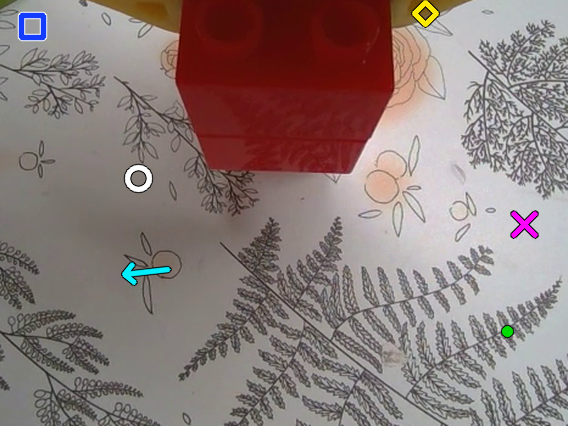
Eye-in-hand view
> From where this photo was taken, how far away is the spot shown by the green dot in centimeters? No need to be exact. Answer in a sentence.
The camera is 13 cm from the spot shown by the green dot.
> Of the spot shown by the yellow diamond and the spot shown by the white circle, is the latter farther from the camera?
Yes.
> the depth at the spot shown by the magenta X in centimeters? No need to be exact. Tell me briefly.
14 cm from the camera.
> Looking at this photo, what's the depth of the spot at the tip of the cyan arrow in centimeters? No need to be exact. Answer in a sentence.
That's 13 cm.
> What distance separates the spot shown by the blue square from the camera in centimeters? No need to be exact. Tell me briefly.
Depth: 15 cm.
